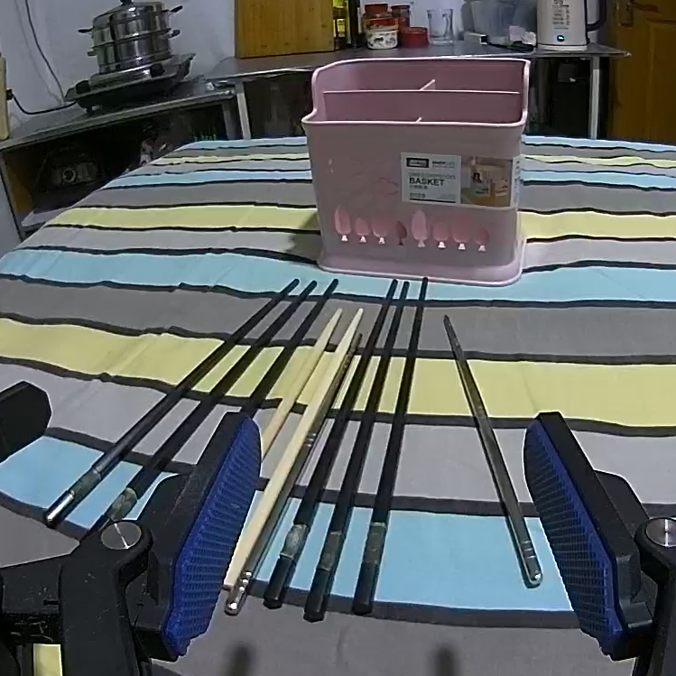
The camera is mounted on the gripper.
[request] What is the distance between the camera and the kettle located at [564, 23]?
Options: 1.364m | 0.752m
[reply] 1.364m
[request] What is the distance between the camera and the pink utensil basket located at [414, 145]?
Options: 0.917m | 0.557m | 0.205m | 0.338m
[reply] 0.338m
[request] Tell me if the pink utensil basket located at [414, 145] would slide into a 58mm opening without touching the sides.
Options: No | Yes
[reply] No
